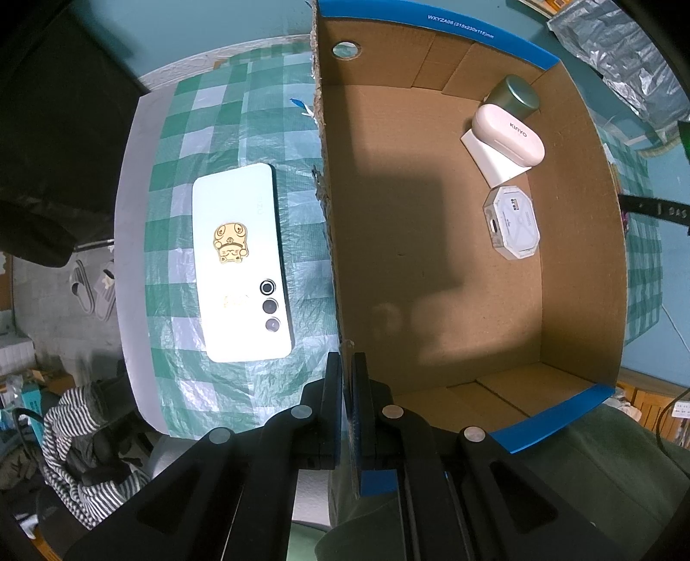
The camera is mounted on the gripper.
Point to the pink KINYO case, then give the depth in inches.
<508, 134>, 6.3 inches
Point to a white phone.
<241, 268>
What depth would a depth sensor at the camera report for point <468, 375>, in inches? Reply in plain English.
Relative to the camera, point <468, 375> sits at a depth of 8.7 inches.
From the camera, how far is point <161, 152>, in inches? Reply in plain English.
From the viewpoint of this photo, point <161, 152> is 7.6 inches away.
depth from camera for the green cylinder
Give it in inches. Reply in plain English.
The camera sees the green cylinder at a depth of 6.0 inches.
